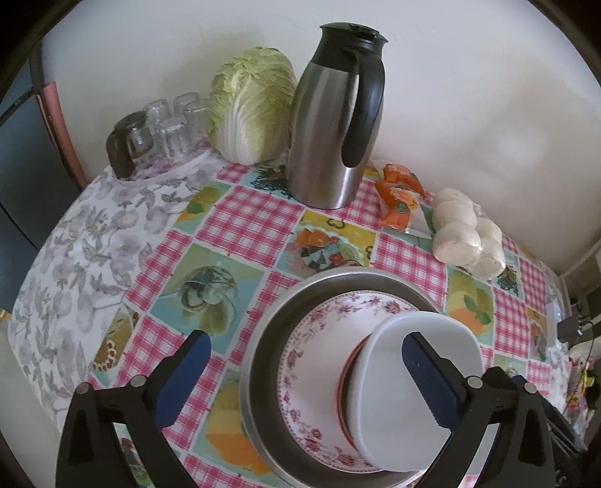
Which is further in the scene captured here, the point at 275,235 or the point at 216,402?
the point at 275,235

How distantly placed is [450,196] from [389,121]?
0.189 meters

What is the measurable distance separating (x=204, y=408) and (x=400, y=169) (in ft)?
1.510

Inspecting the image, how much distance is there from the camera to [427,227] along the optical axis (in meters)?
0.325

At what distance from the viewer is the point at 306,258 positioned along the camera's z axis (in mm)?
301

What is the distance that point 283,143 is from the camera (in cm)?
35.2

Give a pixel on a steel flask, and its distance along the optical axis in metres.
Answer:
[334, 124], 0.240 metres

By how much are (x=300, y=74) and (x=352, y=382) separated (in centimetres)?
48.2

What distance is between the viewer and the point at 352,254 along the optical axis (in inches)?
12.28

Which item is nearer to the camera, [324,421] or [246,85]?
[324,421]

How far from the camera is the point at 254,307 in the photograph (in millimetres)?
262

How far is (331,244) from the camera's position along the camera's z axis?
318 mm

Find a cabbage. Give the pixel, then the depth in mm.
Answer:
[251,105], 259 mm

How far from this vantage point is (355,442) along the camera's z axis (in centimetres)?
9.8

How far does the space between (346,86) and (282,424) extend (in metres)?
0.336

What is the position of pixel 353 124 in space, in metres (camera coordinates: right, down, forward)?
(0.047, -0.135, 0.190)

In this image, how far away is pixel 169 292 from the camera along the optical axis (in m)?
0.255

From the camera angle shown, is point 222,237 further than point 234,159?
No

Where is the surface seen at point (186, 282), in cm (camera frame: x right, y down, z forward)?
(-14.9, 2.3, 26.5)
